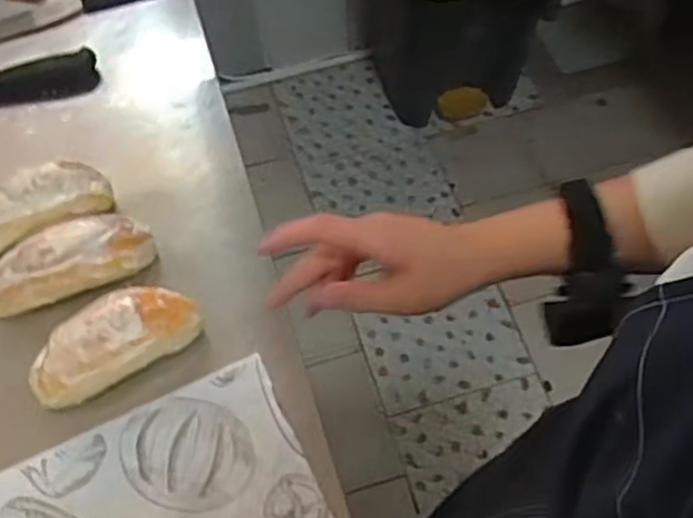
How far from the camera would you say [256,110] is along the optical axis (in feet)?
5.966

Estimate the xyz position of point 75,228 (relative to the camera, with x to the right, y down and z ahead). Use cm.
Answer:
(-23.9, -2.6, 68.0)

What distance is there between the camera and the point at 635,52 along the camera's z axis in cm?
178.3

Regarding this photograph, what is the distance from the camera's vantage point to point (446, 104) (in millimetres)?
1800

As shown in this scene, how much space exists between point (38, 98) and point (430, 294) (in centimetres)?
54.6

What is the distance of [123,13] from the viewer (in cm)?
86.7

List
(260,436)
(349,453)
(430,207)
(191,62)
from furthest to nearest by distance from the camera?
(430,207) → (349,453) → (191,62) → (260,436)

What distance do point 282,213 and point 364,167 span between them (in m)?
0.222

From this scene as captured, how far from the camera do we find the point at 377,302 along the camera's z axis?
508 mm

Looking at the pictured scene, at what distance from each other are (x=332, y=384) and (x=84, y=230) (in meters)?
0.848

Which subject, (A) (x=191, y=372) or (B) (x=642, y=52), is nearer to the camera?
(A) (x=191, y=372)

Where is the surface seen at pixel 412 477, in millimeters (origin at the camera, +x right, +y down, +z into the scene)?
(116, 384, 1383)

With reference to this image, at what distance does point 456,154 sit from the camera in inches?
69.46

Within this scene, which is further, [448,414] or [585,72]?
[585,72]

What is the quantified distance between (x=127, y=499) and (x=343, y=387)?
2.839 feet

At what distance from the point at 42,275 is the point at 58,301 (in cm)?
3.0

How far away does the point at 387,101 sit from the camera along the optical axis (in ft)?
6.099

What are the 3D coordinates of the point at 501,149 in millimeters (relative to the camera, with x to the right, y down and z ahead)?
(359, -252, 1798)

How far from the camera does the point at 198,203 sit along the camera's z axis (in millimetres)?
731

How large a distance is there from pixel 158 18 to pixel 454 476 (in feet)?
3.043

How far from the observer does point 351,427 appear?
1.419 metres

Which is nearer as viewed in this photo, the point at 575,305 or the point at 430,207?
the point at 575,305

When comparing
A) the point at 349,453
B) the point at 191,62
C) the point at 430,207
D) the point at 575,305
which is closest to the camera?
the point at 575,305
